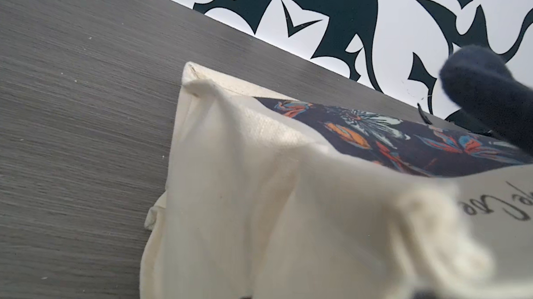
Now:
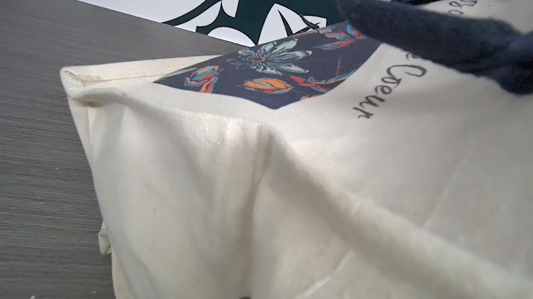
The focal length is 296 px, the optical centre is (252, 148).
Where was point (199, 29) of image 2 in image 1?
[196, 7]
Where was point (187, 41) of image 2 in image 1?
[182, 18]
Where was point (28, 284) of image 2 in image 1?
out of view
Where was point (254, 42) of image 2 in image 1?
[253, 29]
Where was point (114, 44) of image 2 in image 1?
[103, 10]
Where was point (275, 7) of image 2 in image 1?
out of view
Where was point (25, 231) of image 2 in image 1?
out of view
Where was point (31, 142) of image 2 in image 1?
out of view
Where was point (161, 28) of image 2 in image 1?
out of view
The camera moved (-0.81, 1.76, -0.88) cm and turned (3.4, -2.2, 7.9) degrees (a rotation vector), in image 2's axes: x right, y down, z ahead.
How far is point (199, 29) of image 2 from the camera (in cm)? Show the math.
Same point in image 1: (196, 7)
Lens distortion: small, but non-square pixels can throw off triangulation
Depth ≈ 54.3 cm
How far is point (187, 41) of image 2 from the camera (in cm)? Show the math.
Same point in image 1: (182, 18)
Lens distortion: small, but non-square pixels can throw off triangulation
Depth ≈ 49.2 cm
